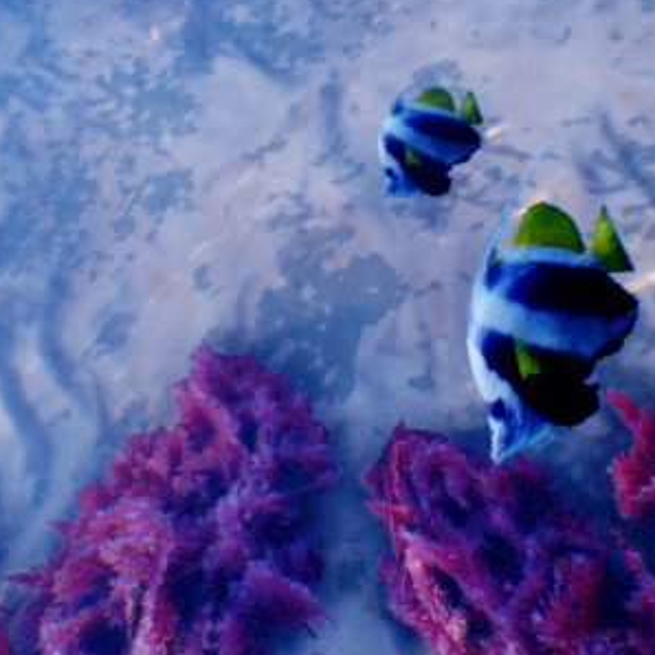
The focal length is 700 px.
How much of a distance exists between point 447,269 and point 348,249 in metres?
0.80

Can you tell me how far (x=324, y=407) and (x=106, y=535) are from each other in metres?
1.37

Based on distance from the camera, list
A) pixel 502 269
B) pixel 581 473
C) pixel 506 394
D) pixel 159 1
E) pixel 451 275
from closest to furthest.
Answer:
pixel 502 269 < pixel 506 394 < pixel 581 473 < pixel 451 275 < pixel 159 1

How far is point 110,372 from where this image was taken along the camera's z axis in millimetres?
5486

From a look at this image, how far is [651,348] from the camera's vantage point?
362 centimetres

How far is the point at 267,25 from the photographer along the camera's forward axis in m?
6.65

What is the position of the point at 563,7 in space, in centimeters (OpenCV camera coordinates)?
(183, -247, 498)

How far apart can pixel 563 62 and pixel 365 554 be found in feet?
11.6

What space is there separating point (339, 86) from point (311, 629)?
4.06 m

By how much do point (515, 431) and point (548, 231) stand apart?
420 mm

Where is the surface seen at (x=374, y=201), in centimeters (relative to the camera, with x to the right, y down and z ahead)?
(36, -94, 501)

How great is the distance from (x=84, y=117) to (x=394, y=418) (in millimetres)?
4966

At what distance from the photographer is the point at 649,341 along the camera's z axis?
364cm

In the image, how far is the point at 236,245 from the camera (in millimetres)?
5478

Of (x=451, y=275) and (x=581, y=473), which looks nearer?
(x=581, y=473)

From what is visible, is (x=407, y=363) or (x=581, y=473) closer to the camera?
(x=581, y=473)

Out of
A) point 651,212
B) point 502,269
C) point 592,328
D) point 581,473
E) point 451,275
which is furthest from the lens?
point 451,275

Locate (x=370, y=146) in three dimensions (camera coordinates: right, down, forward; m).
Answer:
(0.35, -1.42, 5.28)

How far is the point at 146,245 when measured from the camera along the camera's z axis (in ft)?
19.6

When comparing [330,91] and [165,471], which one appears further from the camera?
[330,91]

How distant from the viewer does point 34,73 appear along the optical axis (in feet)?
24.8

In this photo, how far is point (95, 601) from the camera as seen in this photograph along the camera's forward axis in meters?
4.46

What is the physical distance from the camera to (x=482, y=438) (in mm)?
3875
